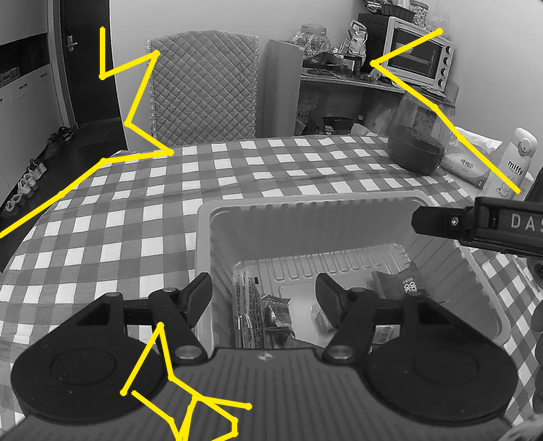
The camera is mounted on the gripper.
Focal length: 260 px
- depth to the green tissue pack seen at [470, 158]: 45.7 centimetres.
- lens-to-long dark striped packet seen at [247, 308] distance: 19.3 centimetres.
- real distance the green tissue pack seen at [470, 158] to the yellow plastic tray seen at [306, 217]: 48.4 centimetres.
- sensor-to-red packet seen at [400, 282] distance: 24.2 centimetres.
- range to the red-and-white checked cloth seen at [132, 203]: 33.0 centimetres.
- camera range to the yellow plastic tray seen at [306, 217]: 26.9 centimetres.
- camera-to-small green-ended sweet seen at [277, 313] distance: 22.1 centimetres.
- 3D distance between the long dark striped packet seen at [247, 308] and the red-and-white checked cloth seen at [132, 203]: 24.2 centimetres.
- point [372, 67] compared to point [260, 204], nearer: Point [260, 204].
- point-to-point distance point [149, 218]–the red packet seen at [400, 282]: 31.0 centimetres.
